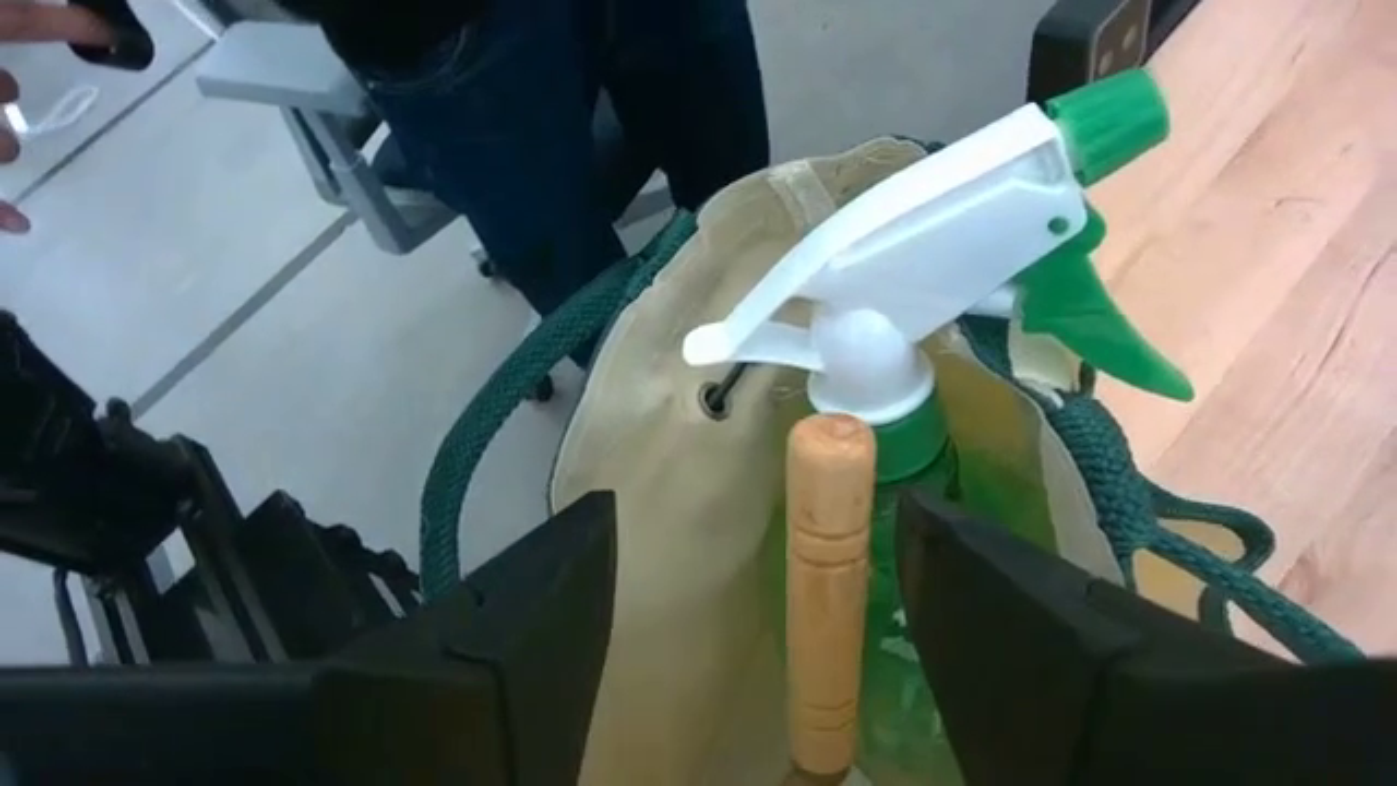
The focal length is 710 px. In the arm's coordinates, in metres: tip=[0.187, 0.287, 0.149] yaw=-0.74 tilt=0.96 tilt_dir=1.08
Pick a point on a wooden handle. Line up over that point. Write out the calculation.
Wooden handle: at (830, 590)
Going straight down, the gripper lands at: (783, 551)
Error right in the image ≈ 0.007 m
Error up in the image ≈ -0.006 m
Image right, in the arm's axes = (cos(yaw), sin(yaw)) = (cos(-0.74), sin(-0.74)) = (0.738, -0.674)
Image up, in the arm's axes = (-sin(yaw), cos(yaw)) = (0.674, 0.738)
Move = error right × image right + error up × image up = 0.007 × (0.738, -0.674) + (-0.006) × (0.674, 0.738) = (0.001, -0.009) m
New position = tip + move = (0.187, 0.287) + (0.001, -0.009) = (0.188, 0.278) m
Length of the move = √(0.001² + (-0.009)²) = 0.009 m
Lined up already (within 0.02 m)? 0.009 < 0.02, so yes
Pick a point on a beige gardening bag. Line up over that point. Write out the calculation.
Beige gardening bag: at (653, 415)
Going straight down, the gripper lands at: (783, 551)
Error right in the image ≈ -0.027 m
Error up in the image ≈ 0.035 m
Image right, in the arm's axes = (cos(yaw), sin(yaw)) = (cos(-0.74), sin(-0.74)) = (0.738, -0.674)
Image up, in the arm's axes = (-sin(yaw), cos(yaw)) = (0.674, 0.738)
Move = error right × image right + error up × image up = -0.027 × (0.738, -0.674) + 0.035 × (0.674, 0.738) = (0.004, 0.044) m
New position = tip + move = (0.187, 0.287) + (0.004, 0.044) = (0.191, 0.331) m
Length of the move = √(0.004² + 0.044²) = 0.044 m
Lined up already (within 0.02 m)? 0.044 ≥ 0.02, so no
